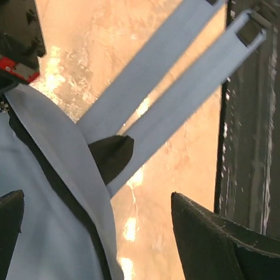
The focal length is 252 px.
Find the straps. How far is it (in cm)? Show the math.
Pixel: (170, 109)
Endpoints: (168, 89), (193, 113)
Size in the image = √((193 − 168)² + (113 − 89)²) = 35 px
Physical size ≈ 4.4 cm
Distance = focal length × physical size ÷ size in the image = 252 × 4.4 ÷ 35 = 31.7 cm
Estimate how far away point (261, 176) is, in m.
0.325
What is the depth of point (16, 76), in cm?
12.3
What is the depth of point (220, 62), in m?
0.328
